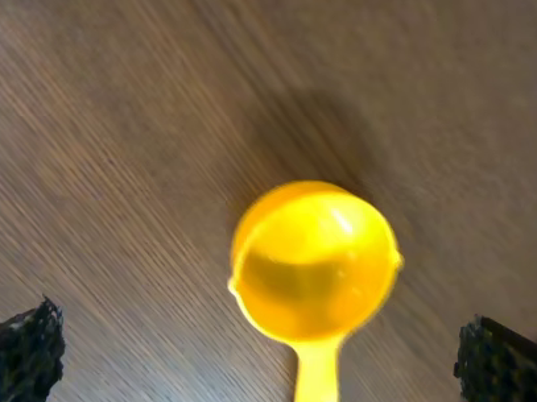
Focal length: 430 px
Q: How distant is the scoop at 315,255 from the gripper fingertips, in millimeters?
A: 101 millimetres
